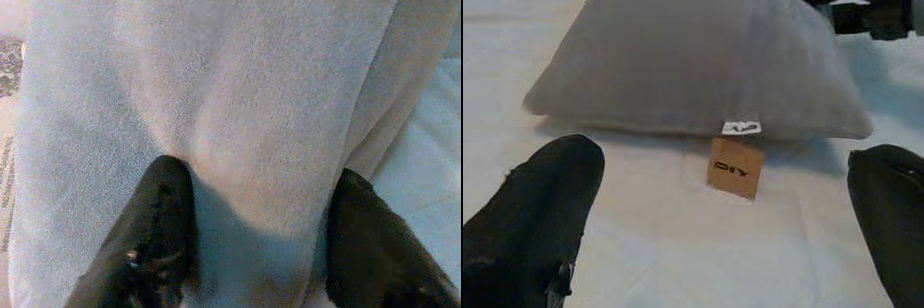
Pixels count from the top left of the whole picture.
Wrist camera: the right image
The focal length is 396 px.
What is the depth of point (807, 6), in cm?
28.9
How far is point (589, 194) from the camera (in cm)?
9.4
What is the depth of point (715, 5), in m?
0.276
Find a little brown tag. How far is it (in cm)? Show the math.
Position in the image: (734, 169)
Edges: (710, 161), (760, 172)
Span in the image = √((760 - 710)² + (172 - 161)²) = 51 px
Physical span ≈ 4.1 cm
Depth = focal length × physical span / span in the image = 396 × 4.1 / 51 = 31.8 cm
